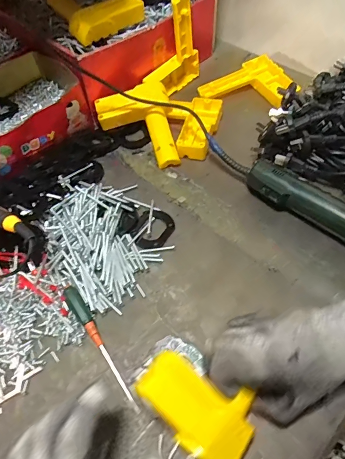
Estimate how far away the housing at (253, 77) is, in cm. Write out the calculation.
Opposite edges: (197, 88), (281, 99)
Actual size across the line of sight ≈ 14.8 cm
Size in pixels = sqrt((281 - 197)^2 + (99 - 88)^2) = 85 px
Focal length ≈ 360 px
Distance = focal length * actual size / size in pixels = 360 * 14.8 / 85 = 62.7 cm
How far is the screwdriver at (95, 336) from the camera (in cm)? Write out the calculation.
Opposite edges: (63, 290), (140, 410)
Actual size across the line of sight ≈ 14.8 cm
Size in pixels = sqrt((140 - 63)^2 + (410 - 290)^2) = 143 px
Distance = focal length * actual size / size in pixels = 360 * 14.8 / 143 = 37.3 cm
